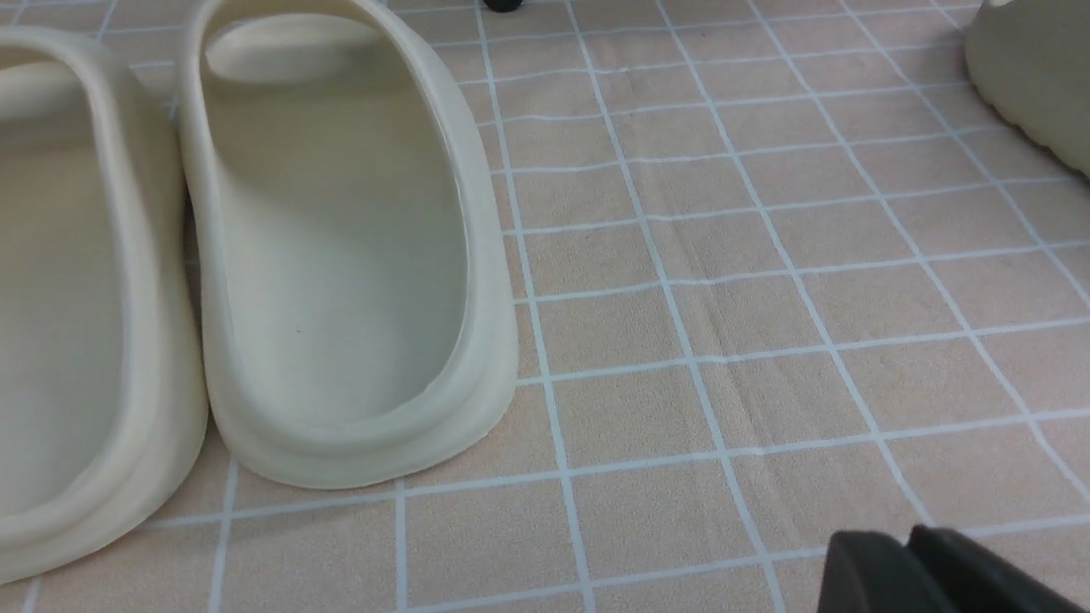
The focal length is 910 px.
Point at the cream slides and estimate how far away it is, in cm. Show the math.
Location: (334, 262)
Opposite edges: (199, 252), (496, 220)
Span in the image = sqrt((496 - 199)^2 + (252 - 220)^2) = 299 px
Actual span: about 9.4 cm
Distance from the camera = focal length * actual span / span in the image = 910 * 9.4 / 299 = 28.6 cm
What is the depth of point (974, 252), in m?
0.335
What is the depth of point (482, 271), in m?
0.282
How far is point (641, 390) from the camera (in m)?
0.290
